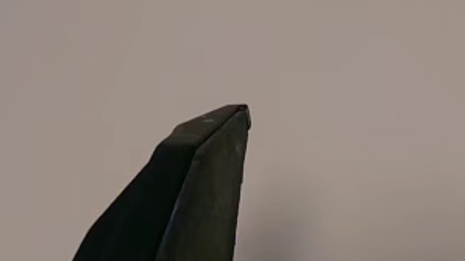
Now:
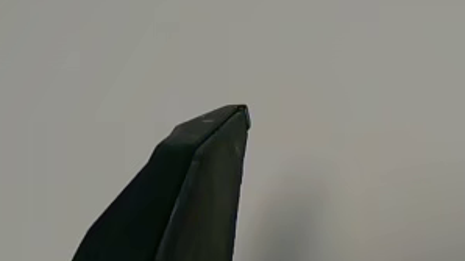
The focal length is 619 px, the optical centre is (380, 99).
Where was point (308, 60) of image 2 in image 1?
[160, 135]
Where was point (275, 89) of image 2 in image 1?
[129, 168]
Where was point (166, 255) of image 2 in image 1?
on the gripper
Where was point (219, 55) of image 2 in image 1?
[69, 134]
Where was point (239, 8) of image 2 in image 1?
[87, 82]
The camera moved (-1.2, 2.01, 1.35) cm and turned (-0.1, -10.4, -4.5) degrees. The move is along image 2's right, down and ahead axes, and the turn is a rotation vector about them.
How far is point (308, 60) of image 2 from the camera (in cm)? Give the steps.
In image 1: (160, 135)
Lens distortion: small
With the camera's turn undone = (160, 135) rotated by (0.1, 10.4, 4.5) degrees = (278, 120)
Parallax in y = 120 − 60 = 60 px
Pixels from centre = 120 − 99 = 21 px
Depth = (focal length × move down − pixels from centre × move ahead) ÷ parallax = (619 × 2.01 − 21 × 1.35) ÷ 60 = (1244.19 − 28.35) ÷ 60 = 1215.84 ÷ 60 = 20.3 cm
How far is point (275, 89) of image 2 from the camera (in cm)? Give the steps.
In image 1: (129, 168)
Lens distortion: small
With the camera's turn undone = (129, 168) rotated by (0.1, 10.4, 4.5) degrees = (248, 149)
Parallax in y = 149 − 89 = 60 px
Pixels from centre = 149 − 99 = 50 px
Depth = (focal length × move down − pixels from centre × move ahead) ÷ parallax = (619 × 2.01 − 50 × 1.35) ÷ 60 = (1244.19 − 67.5) ÷ 60 = 1176.69 ÷ 60 = 19.6 cm
